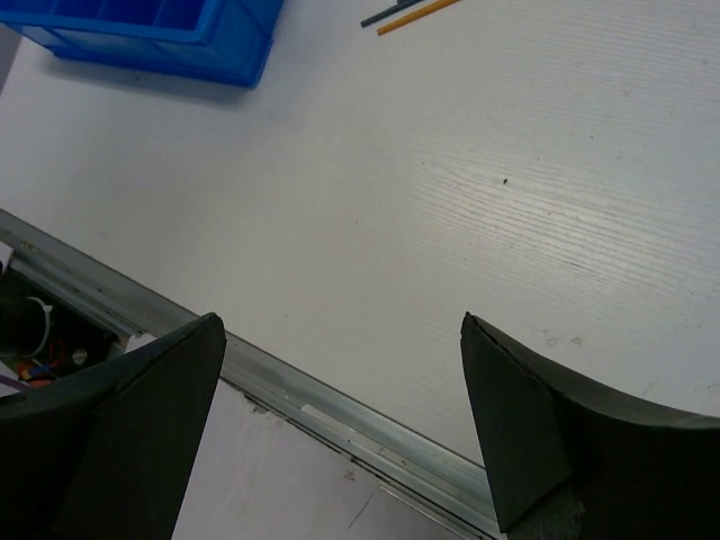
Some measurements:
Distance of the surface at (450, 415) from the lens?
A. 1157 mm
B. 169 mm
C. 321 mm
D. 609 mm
C
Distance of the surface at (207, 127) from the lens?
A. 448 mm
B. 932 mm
A
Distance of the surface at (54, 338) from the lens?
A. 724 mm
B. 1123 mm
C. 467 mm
C
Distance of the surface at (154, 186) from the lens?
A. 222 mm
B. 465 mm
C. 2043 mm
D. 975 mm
B
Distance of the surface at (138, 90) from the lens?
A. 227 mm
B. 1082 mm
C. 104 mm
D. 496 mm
D
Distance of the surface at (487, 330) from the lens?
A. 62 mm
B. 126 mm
B
